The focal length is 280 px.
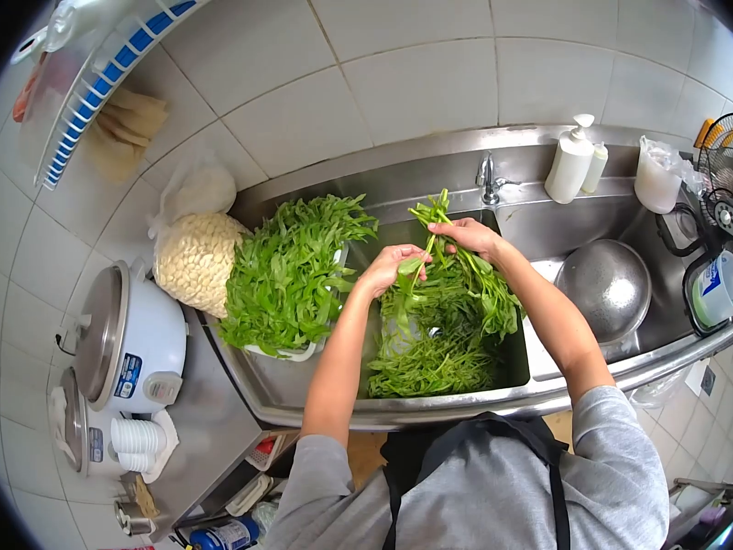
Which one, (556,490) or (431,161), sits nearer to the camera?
(556,490)

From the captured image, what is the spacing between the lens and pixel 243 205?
761mm

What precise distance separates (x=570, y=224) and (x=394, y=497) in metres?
0.911

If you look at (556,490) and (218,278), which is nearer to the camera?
(556,490)

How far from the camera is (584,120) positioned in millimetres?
368

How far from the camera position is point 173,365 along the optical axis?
620 millimetres

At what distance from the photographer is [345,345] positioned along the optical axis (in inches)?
14.81

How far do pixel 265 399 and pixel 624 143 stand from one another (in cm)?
113.5

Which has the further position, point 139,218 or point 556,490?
point 139,218

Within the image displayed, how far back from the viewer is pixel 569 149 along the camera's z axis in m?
0.441

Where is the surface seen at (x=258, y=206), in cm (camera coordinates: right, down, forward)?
(-31.5, -19.9, 76.3)

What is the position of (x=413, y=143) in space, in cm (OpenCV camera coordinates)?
(10.8, -31.1, 60.8)

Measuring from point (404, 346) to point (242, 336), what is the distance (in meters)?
0.555

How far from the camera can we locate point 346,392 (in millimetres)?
356

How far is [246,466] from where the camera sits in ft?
2.471

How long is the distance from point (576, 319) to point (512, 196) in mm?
487

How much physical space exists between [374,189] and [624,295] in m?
0.776

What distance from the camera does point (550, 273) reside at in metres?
0.849

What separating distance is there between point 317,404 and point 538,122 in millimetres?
730

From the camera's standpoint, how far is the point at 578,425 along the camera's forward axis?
0.196m

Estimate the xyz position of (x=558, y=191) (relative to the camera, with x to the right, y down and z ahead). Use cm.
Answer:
(48.2, -21.5, 56.5)
